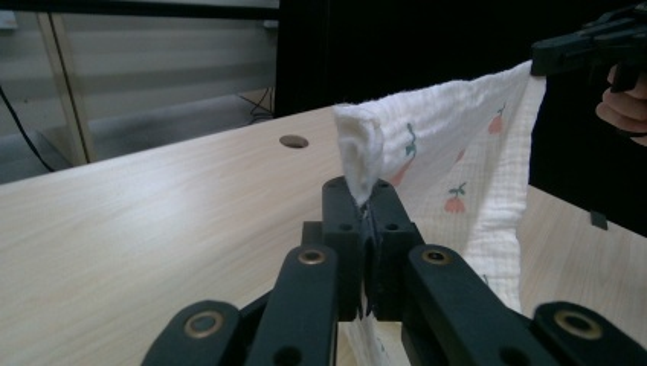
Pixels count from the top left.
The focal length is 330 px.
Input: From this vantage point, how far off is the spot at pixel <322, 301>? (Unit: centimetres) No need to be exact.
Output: 6 centimetres.
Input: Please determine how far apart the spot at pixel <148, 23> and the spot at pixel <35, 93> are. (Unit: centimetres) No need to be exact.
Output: 48 centimetres.
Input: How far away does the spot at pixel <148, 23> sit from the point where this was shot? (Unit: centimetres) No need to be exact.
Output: 131 centimetres.
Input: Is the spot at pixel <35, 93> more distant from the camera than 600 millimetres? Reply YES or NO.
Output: YES.
